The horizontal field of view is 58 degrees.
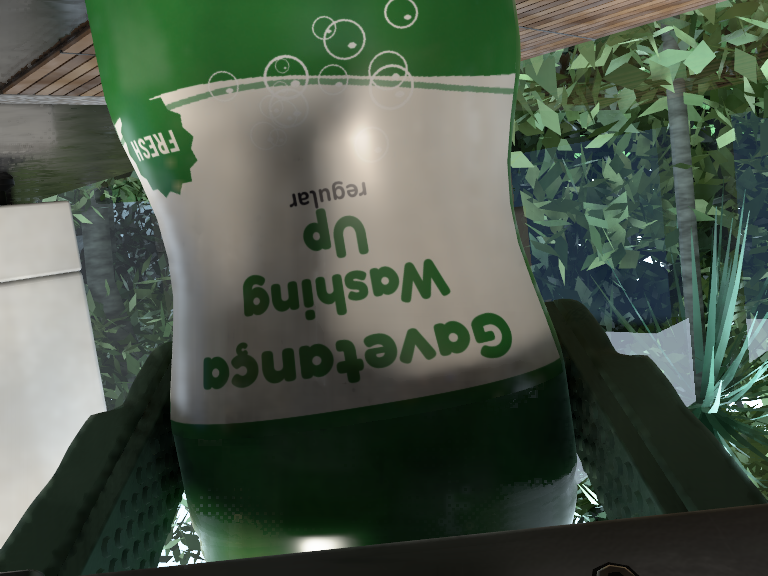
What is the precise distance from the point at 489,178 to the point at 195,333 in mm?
58

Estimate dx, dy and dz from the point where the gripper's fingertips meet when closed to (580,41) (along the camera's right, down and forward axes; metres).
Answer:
(0.123, -0.167, 0.257)

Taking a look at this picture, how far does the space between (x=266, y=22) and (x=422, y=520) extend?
0.086m

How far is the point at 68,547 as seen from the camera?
0.321 ft

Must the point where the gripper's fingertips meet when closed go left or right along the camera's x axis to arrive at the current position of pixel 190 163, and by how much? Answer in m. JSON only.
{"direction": "left", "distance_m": 0.029}

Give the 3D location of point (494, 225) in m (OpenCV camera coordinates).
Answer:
(0.019, -0.011, 0.121)

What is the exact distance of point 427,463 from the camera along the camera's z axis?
116 mm

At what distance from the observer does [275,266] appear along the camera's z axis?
11.6cm

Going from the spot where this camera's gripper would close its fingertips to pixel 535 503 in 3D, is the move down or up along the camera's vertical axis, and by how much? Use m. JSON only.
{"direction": "down", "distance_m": 0.022}

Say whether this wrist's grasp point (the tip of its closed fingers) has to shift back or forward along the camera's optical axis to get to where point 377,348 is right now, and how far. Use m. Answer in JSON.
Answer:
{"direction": "back", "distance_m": 0.048}

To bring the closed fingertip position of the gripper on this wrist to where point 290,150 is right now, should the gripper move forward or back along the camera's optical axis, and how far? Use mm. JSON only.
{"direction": "back", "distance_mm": 51}

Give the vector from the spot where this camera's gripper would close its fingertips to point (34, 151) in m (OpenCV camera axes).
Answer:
(-0.295, -0.133, 0.424)

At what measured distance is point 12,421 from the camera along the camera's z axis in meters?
0.728

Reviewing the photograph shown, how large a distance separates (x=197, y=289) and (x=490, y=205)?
0.053 metres

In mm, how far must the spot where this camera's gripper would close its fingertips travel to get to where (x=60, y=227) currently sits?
703

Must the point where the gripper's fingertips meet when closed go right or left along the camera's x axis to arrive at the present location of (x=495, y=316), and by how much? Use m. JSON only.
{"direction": "right", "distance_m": 0.022}

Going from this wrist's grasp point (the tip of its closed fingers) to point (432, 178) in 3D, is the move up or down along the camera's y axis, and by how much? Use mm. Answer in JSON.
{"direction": "up", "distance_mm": 35}

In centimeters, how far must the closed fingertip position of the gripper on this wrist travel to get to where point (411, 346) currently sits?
4.9

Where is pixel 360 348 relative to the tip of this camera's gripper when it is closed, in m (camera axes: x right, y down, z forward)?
(-0.001, -0.006, -0.048)

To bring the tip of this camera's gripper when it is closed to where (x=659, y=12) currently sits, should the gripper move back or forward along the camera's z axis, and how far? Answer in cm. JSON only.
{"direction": "forward", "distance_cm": 20.9}
